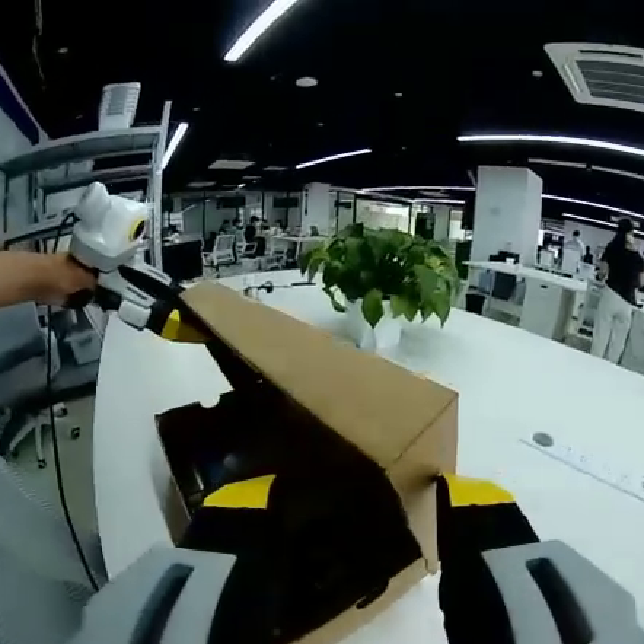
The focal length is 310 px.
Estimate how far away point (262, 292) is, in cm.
121.9
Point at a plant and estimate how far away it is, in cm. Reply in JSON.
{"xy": [370, 265], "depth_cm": 61.3}
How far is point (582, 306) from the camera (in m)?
2.474
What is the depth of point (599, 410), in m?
0.486
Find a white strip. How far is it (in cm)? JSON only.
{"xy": [483, 137], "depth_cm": 325.1}
